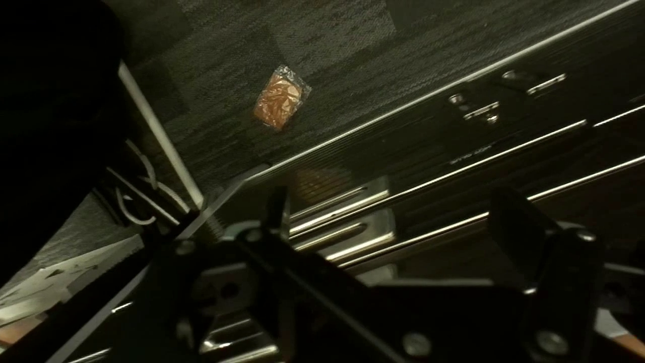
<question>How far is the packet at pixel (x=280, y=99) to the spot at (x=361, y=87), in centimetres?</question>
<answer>approximately 25.7 cm</answer>
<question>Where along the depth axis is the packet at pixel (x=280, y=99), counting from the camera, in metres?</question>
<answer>approximately 1.181 m</answer>
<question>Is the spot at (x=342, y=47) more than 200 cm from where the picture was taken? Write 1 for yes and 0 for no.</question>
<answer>0</answer>
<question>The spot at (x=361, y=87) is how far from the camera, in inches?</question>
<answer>approximately 44.7 in</answer>
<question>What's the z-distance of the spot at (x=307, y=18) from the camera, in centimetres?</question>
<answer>approximately 109.0 cm</answer>
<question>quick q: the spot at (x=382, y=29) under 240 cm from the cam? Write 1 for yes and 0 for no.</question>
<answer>1</answer>
